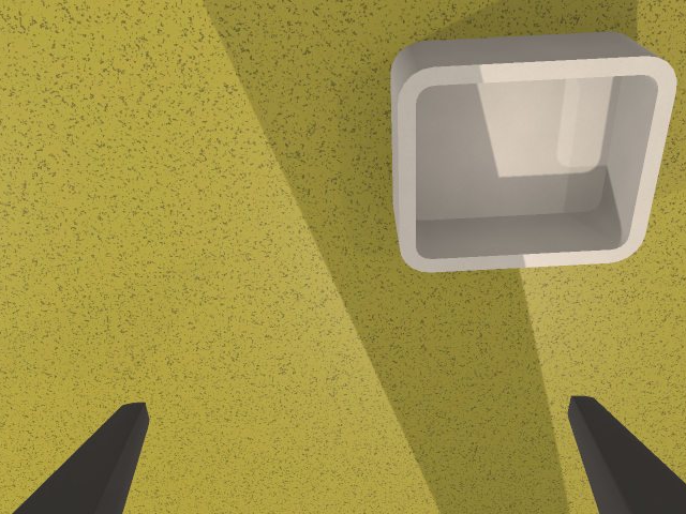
Which would the camera see as farther away: the surface at (20, 321) or the surface at (594, 64)?
The surface at (20, 321).
Distance of the surface at (516, 213) from camera < 21 cm? (Y/N)
N.
i need the depth for the surface at (267, 259)
28.1 cm.
Depth order question: does the surface at (262, 190) come after the surface at (199, 413) going away from the camera? (Y/N)
N.
Find out if the tray @ (526, 149) is farther than 11 cm from the camera
(Y/N)
Y.
So how far away from us is the surface at (539, 156) in this picture?
25.3 cm.
